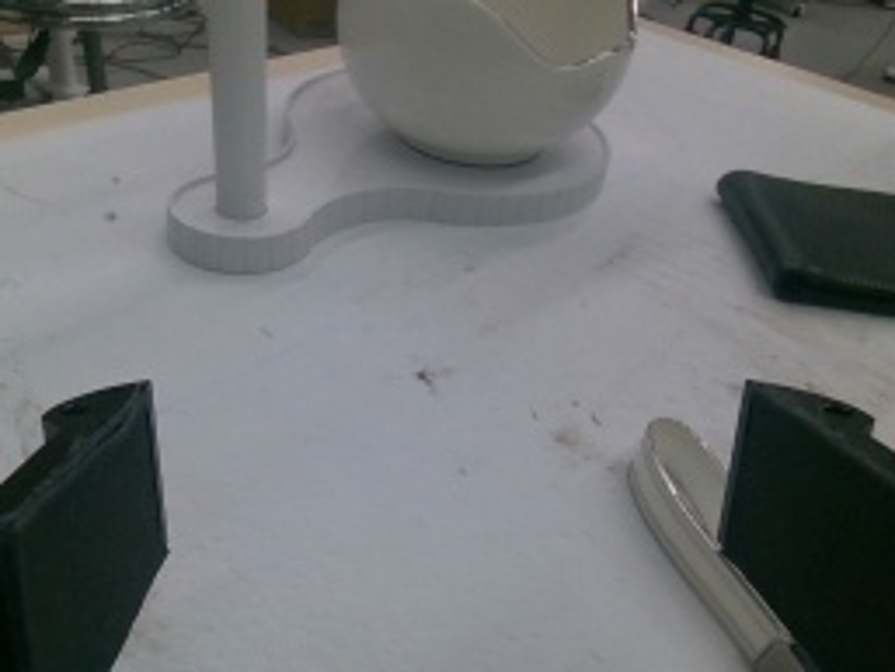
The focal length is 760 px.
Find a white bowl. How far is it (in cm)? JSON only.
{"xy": [485, 78], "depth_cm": 30.4}
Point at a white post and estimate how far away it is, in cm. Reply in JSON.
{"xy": [238, 102], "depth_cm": 27.1}
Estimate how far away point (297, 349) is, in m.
0.26
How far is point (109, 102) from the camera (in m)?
0.42
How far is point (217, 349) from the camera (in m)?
0.26
